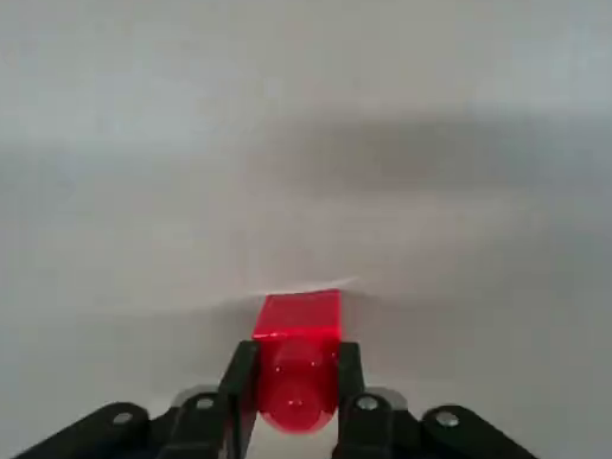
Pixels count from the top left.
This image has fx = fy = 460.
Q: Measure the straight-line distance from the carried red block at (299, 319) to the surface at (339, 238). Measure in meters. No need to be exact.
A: about 0.04m
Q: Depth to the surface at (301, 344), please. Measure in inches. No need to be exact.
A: about 6in
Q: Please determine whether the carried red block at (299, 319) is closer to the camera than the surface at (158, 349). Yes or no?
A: yes
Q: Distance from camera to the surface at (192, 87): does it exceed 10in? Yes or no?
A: no
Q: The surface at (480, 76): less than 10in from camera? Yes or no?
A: yes
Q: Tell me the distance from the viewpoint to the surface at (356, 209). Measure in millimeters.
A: about 186mm
